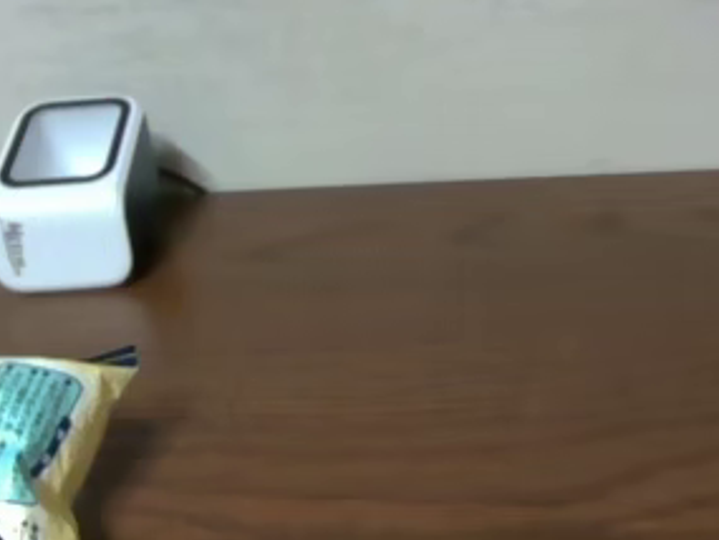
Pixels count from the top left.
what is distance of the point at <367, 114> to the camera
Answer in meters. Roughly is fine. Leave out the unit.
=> 0.59
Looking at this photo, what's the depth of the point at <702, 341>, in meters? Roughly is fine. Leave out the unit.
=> 0.40
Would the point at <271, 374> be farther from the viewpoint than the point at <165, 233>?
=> nope
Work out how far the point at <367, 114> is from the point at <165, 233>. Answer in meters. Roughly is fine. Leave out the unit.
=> 0.17
